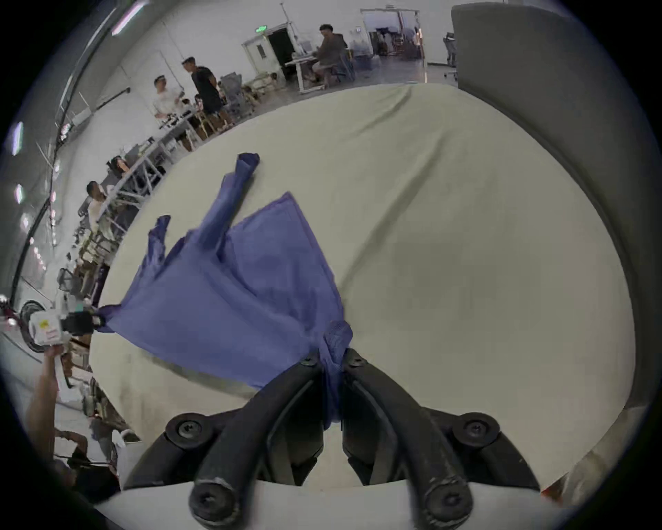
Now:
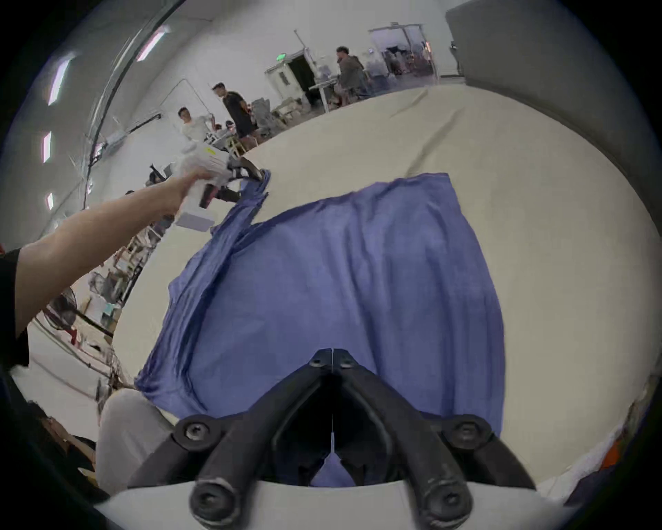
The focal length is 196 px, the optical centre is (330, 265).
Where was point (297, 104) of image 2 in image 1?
[272, 79]
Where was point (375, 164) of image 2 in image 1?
[324, 229]
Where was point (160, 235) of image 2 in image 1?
[124, 228]
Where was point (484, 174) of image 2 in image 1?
[452, 274]
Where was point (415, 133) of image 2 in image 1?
[383, 171]
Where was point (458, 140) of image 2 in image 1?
[434, 196]
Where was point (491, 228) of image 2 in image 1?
[429, 369]
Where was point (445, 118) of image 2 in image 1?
[426, 145]
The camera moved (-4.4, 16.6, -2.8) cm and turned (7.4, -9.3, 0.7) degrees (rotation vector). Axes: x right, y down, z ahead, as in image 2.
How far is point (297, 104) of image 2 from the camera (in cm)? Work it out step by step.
In image 1: (272, 79)
Lens distortion: too large to triangulate
Estimated depth ≈ 466.2 cm
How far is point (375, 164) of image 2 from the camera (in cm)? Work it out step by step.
In image 1: (324, 229)
Lens distortion: too large to triangulate
Estimated depth ≈ 32.0 cm
